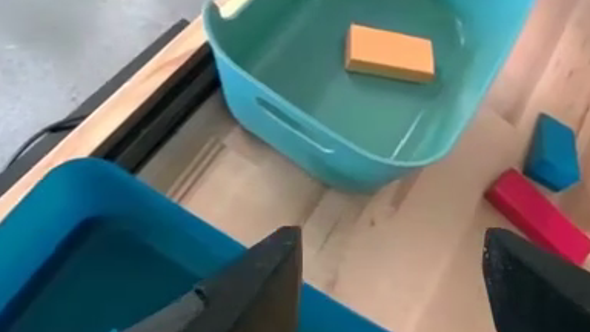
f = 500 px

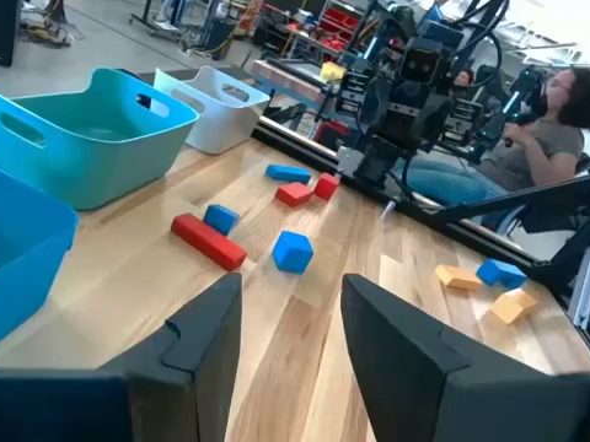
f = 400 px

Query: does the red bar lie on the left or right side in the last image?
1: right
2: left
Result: 2
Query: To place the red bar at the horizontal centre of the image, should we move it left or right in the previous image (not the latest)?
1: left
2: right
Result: 1
